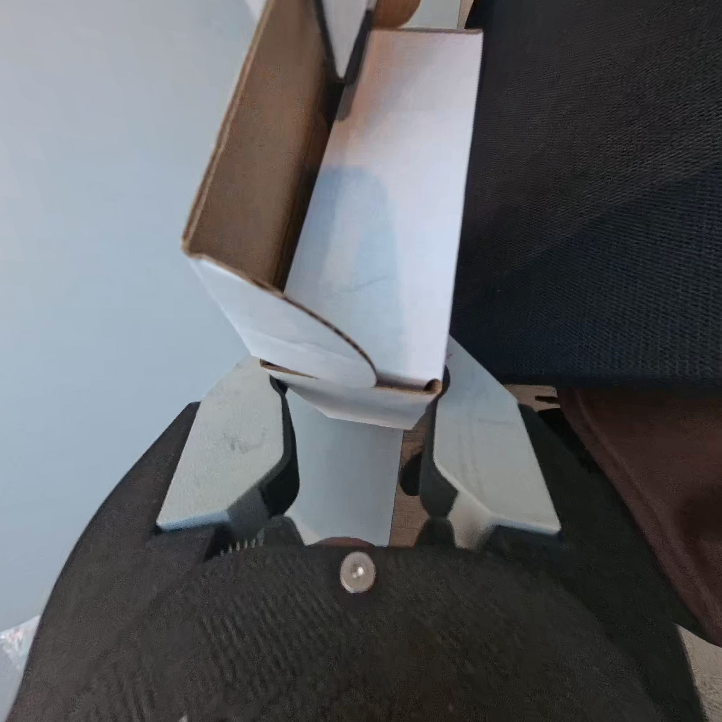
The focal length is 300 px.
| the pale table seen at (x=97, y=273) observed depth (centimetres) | 20.7 |
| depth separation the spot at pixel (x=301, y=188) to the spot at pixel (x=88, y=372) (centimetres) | 11.0 |
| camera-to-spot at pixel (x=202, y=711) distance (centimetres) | 3.7 |
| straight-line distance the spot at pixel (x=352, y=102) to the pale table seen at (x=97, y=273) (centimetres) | 21.0 |
